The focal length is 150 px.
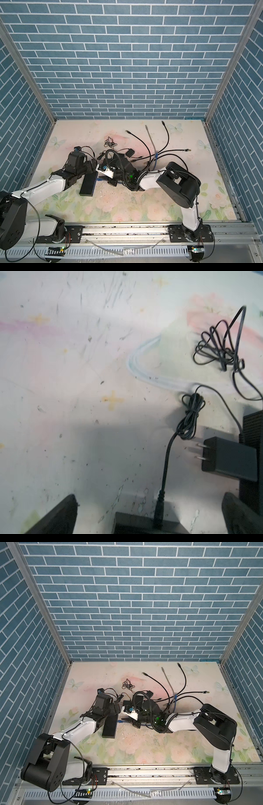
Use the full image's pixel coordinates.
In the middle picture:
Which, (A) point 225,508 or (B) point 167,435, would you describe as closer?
(A) point 225,508

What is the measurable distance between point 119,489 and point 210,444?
108mm

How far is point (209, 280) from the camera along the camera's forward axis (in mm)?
284

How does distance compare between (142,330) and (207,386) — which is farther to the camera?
(142,330)

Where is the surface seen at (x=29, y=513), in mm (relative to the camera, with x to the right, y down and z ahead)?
(-90, 93, 135)

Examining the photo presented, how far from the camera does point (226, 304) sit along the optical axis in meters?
0.266

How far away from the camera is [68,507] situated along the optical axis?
8.2 centimetres

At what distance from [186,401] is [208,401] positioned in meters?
0.031

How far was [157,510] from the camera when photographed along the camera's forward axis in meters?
0.129

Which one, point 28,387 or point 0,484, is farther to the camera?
point 28,387

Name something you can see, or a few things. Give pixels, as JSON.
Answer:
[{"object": "bundled black power cord", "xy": [192, 417]}]

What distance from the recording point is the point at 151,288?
0.256 metres

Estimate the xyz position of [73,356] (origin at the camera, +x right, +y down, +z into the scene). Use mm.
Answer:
(-70, -52, 197)

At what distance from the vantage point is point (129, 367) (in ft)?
0.649

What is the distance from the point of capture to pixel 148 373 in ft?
0.647

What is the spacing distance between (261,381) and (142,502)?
239mm

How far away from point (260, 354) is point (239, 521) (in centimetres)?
26.9

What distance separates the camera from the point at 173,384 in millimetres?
194
